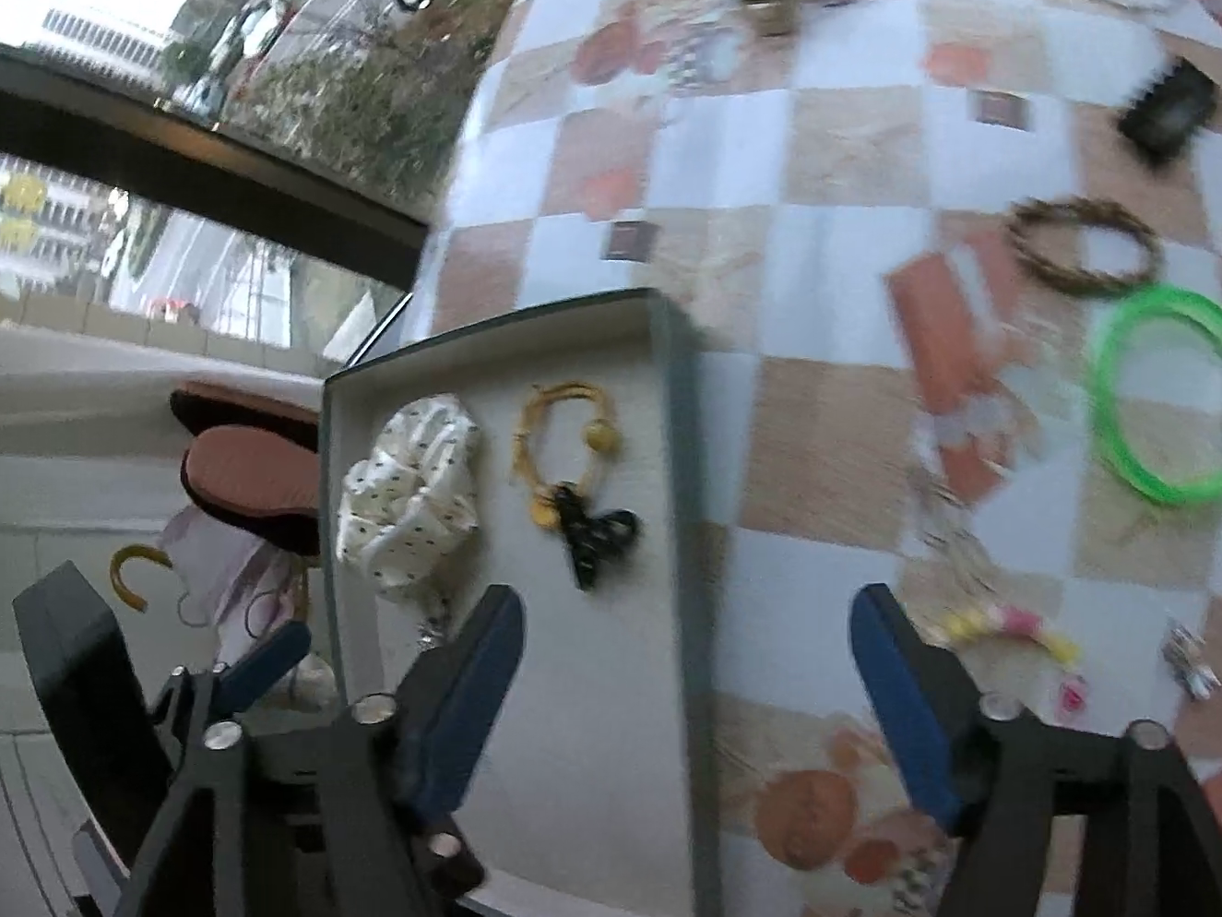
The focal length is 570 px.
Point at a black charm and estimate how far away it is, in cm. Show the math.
Location: (595, 538)
Edge pixels: (566, 540), (637, 519)
Apparent span = √((637 − 566)² + (540 − 519)²) = 74 px
True span ≈ 2.9 cm
Distance from the camera = focal length × true span ÷ apparent span = 570 × 2.9 ÷ 74 = 22.3 cm
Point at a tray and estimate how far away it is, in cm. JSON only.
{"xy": [589, 809], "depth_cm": 22.2}
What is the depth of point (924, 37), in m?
0.195
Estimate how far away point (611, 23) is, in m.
0.265
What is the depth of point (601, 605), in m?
0.228
